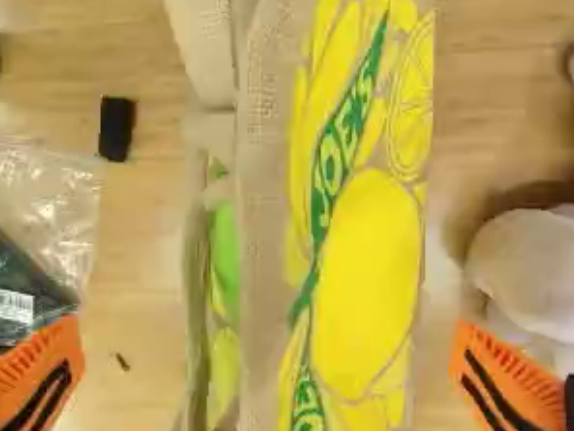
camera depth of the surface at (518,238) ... 345 mm
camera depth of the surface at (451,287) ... 445 mm
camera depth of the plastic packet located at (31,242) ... 475 mm
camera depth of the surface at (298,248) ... 196 mm
